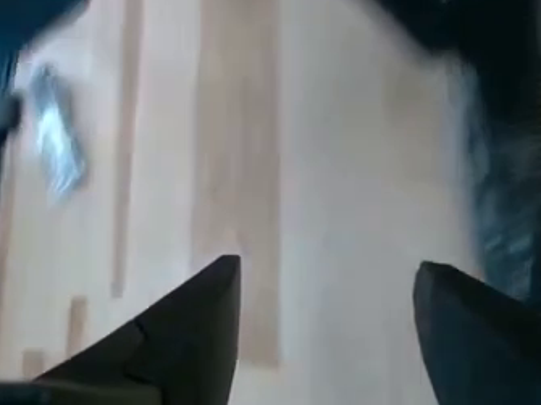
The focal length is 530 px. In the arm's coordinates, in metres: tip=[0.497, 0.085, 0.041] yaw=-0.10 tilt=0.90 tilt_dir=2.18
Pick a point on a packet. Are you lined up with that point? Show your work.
Packet: pixel (536, 171)
Going straight down, the gripper lands at: (431, 293)
Gap right in the picture ≈ 0.031 m
Gap up in the picture ≈ 0.029 m
Picture right, in the arm's axes = (cos(yaw), sin(yaw)) = (cos(-0.10), sin(-0.10)) = (0.995, -0.100)
Picture up, in the arm's axes = (-sin(yaw), cos(yaw)) = (0.100, 0.995)
Move = gap right × picture right + gap up × picture up = 0.031 × (0.995, -0.100) + 0.029 × (0.100, 0.995) = (0.034, 0.026) m
Goal = tip + move = (0.497, 0.085) + (0.034, 0.026) = (0.531, 0.111) m
Length of the move = √(0.034² + 0.026²) = 0.043 m
Lined up (within 0.02 m)? 0.043 ≥ 0.02, so no
